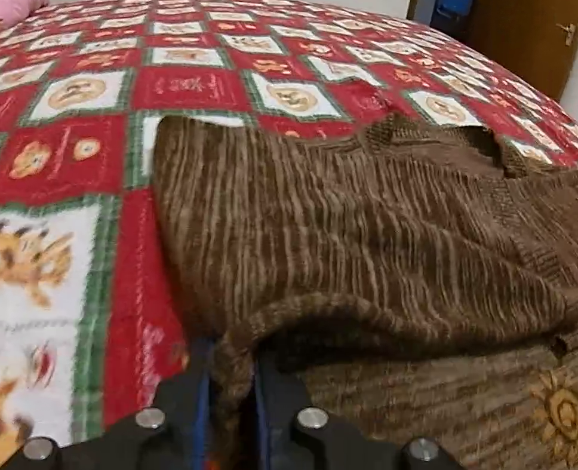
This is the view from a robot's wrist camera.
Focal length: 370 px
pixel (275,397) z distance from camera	8.6 cm.
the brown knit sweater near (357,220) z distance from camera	16.1 cm.
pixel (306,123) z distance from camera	27.7 cm.
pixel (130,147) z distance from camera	20.4 cm.
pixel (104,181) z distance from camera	17.9 cm.
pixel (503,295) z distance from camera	15.4 cm.
